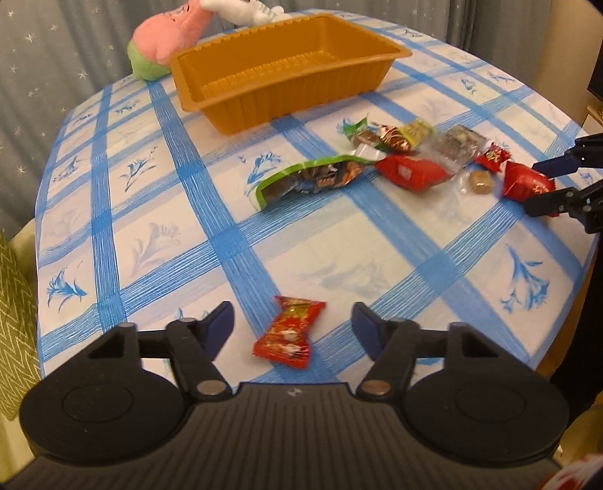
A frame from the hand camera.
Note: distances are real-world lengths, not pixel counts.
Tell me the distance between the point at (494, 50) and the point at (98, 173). 60.0 in
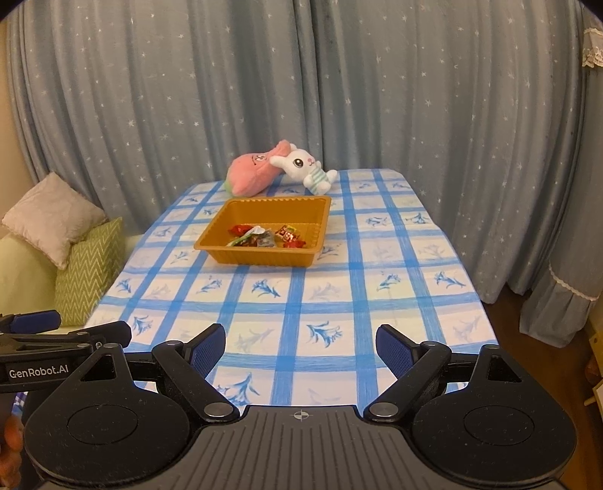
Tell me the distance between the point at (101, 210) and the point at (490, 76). 73.5 in
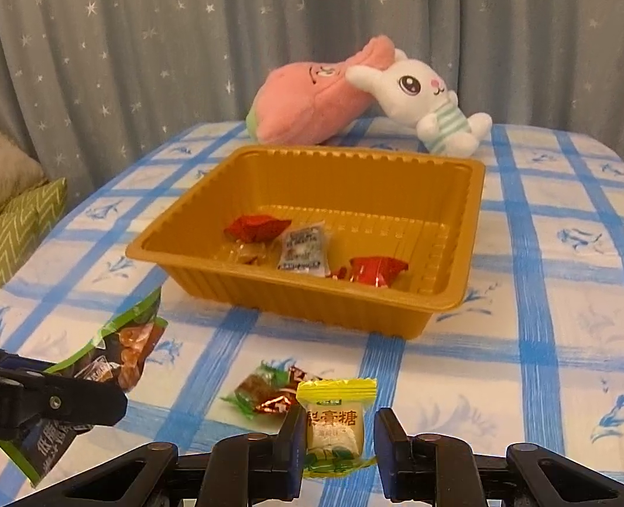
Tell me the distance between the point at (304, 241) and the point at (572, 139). 21.5 in
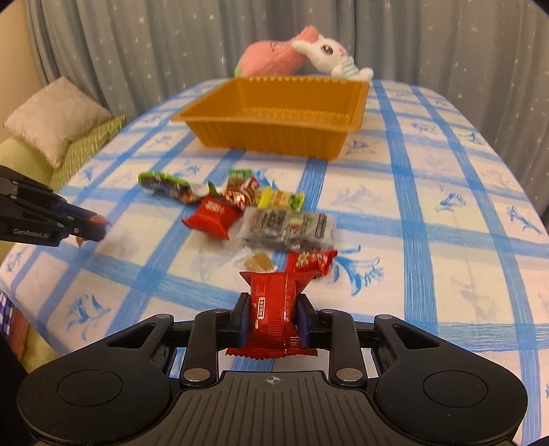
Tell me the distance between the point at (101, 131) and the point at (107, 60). 14.0 in
